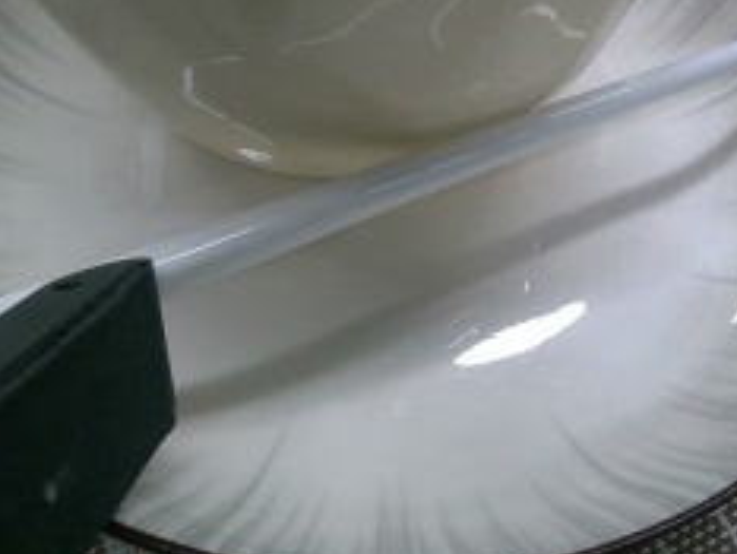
From the lens, the point at (545, 295) is about 0.129 m away.
From the lens, the point at (305, 514) is about 0.095 m away.
From the lens, the white plastic chopstick at (504, 153) is about 0.113 m away.
From the lens, the point at (68, 71) is about 0.154 m away.
From the lens, the point at (716, 390) is about 0.106 m away.
From the lens, the point at (264, 45) is about 0.089 m away.
Looking through the camera, the point at (226, 523) is about 0.089 m away.
The camera is separated from the point at (286, 508) by 0.097 m.
